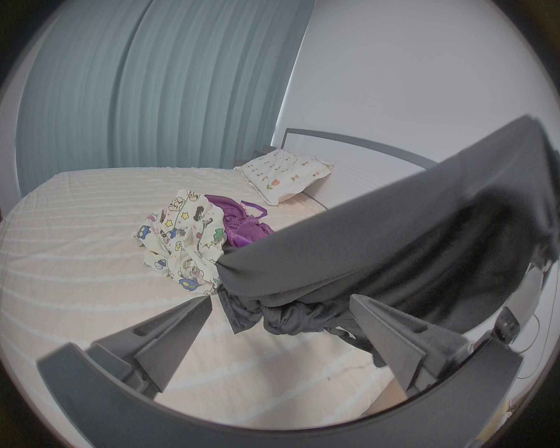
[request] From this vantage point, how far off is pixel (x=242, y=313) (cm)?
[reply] around 26.3 centimeters
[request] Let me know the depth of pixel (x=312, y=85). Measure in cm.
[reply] around 93.5 centimeters
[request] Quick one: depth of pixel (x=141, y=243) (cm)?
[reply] around 32.2 centimeters
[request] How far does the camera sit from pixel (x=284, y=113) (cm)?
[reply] around 128.9 centimeters
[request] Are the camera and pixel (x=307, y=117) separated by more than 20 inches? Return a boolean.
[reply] true
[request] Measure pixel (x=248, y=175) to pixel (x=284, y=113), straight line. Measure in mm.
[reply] around 829 millimeters
